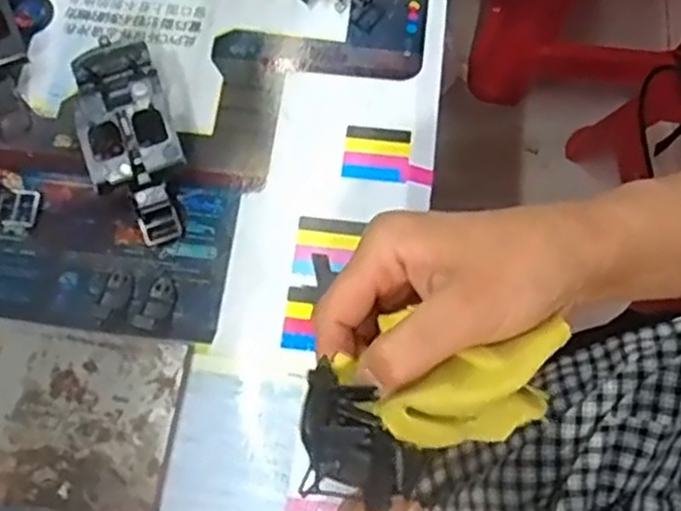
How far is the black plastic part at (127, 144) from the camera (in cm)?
38.2
